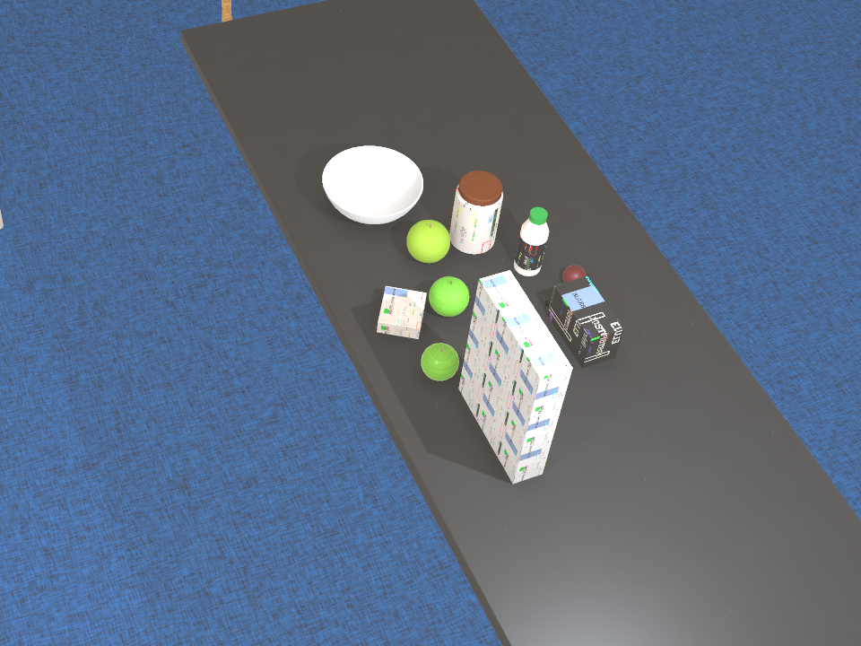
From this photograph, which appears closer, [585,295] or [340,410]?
[585,295]

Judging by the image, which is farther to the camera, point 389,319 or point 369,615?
point 369,615

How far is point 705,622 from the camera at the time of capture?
2.007m

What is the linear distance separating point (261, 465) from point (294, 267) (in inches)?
24.22

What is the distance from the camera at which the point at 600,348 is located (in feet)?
7.429

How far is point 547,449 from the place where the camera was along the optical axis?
2089mm

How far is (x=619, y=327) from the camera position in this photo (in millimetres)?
2252

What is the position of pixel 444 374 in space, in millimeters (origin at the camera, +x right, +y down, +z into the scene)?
(22, 83, 2209)

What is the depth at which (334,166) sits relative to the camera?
2469 mm

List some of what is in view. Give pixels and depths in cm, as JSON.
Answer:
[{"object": "ball", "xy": [573, 273], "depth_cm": 237.3}, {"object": "bottle", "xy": [532, 243], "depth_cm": 234.6}]

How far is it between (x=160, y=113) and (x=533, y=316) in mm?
2179

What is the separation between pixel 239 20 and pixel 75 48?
1417 millimetres

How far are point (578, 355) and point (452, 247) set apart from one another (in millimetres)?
318

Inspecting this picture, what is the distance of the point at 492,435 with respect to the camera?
2150mm

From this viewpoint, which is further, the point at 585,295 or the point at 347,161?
the point at 347,161

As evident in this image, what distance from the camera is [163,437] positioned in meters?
3.189

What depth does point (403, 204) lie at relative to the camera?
8.116ft

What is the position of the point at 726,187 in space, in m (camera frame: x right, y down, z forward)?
(0.840, -0.383, 3.912)
